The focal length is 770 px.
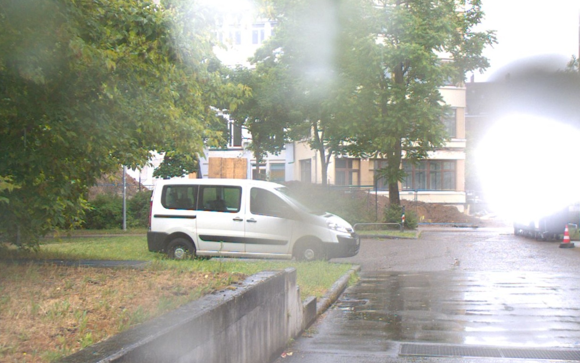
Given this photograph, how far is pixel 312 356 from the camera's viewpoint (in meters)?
7.62

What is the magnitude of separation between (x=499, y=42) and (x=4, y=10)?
30.3 meters

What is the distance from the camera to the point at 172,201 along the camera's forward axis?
17407 millimetres

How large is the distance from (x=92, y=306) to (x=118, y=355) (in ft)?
5.23

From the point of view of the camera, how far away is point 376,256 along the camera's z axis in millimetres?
19248

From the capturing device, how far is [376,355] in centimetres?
766

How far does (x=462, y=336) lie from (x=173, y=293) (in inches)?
165

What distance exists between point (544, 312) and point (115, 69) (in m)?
6.47

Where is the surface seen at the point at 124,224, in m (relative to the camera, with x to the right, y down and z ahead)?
(-6.98, 1.71, 32.29)

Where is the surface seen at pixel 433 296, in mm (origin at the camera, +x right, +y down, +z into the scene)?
(2293, 1751, 12197)

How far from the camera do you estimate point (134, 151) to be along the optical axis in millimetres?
9577

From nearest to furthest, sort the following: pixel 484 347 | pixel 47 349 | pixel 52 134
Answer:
pixel 47 349, pixel 52 134, pixel 484 347

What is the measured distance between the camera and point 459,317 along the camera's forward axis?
10.3 m

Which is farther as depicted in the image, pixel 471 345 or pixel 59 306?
pixel 471 345

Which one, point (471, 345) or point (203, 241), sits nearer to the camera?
point (471, 345)

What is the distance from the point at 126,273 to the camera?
25.1ft

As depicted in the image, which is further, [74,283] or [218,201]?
[218,201]

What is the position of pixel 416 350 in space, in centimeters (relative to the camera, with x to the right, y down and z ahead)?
(131, 167, 790)

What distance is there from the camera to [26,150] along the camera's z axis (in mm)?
7855

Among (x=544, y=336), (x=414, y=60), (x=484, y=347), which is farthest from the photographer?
(x=414, y=60)

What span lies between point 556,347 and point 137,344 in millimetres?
5583

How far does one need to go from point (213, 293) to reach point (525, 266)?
11774 millimetres

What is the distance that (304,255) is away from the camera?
16.8 metres
